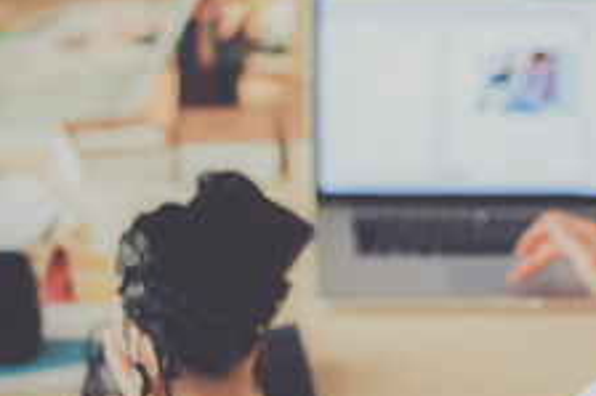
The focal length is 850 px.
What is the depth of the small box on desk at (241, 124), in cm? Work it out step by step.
Edge pixels: (173, 129), (292, 129)
Real size ~ 17.8 cm
Apparent size = 292 - 173 = 119 px
Depth = focal length * real size / apparent size = 850 * 17.8 / 119 = 127.1 cm
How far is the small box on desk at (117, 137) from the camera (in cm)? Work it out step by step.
Edge pixels: (54, 133), (178, 133)
Real size ~ 17.6 cm
Apparent size = 178 - 54 = 124 px
Depth = focal length * real size / apparent size = 850 * 17.6 / 124 = 120.6 cm
